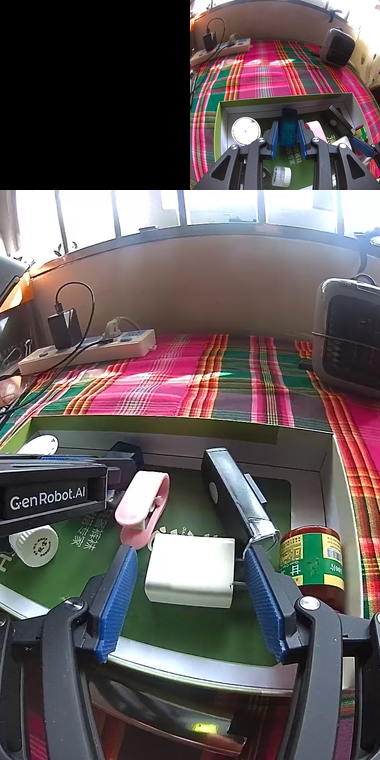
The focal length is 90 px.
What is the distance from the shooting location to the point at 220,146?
7.5 cm

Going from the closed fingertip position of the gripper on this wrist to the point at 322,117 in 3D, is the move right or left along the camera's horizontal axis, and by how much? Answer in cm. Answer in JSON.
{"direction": "right", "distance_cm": 6.2}

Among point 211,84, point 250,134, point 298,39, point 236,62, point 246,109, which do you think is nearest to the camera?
point 250,134

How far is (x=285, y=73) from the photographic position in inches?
8.13

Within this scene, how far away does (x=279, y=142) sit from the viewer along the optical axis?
104mm

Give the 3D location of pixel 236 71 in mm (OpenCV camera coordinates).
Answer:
(-115, -57, 186)

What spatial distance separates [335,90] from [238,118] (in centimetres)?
22.3

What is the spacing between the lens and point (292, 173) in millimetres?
87

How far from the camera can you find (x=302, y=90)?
183mm

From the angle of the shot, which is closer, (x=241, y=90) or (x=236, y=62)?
(x=241, y=90)

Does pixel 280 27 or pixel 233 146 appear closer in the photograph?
pixel 233 146

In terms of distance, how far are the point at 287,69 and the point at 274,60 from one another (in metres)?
0.053

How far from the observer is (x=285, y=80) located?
0.192m

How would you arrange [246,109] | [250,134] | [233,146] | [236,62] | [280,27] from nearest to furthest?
1. [233,146]
2. [250,134]
3. [246,109]
4. [236,62]
5. [280,27]

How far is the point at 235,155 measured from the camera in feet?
0.173

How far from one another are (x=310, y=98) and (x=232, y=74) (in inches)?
6.82

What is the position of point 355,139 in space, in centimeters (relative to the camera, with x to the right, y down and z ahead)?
(11.3, 6.9, 9.8)

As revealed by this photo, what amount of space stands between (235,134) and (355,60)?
0.655 metres

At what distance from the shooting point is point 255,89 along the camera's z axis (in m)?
0.164

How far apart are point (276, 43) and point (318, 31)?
23.0 cm

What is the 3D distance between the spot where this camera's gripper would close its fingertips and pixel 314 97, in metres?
0.058

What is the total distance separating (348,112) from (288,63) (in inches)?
7.68

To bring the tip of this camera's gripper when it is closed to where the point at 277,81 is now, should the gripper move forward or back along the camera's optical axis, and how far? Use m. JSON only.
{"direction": "forward", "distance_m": 0.058}

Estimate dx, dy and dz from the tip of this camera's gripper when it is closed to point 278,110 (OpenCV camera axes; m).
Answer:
(-0.012, -0.017, 0.008)

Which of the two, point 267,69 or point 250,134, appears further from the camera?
point 267,69

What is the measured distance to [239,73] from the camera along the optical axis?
183 millimetres

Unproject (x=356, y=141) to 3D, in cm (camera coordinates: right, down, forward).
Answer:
(11.5, 7.2, 9.4)
